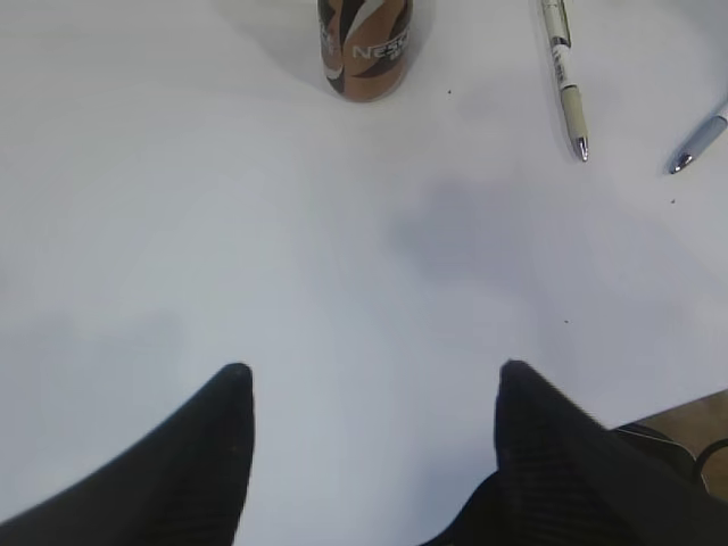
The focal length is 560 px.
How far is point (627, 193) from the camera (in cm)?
38.9
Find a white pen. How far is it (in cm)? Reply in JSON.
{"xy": [577, 131], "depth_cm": 39.0}
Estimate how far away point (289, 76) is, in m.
0.40
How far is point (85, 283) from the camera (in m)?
0.36
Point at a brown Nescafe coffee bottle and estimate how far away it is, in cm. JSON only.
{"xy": [365, 33], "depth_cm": 31.4}
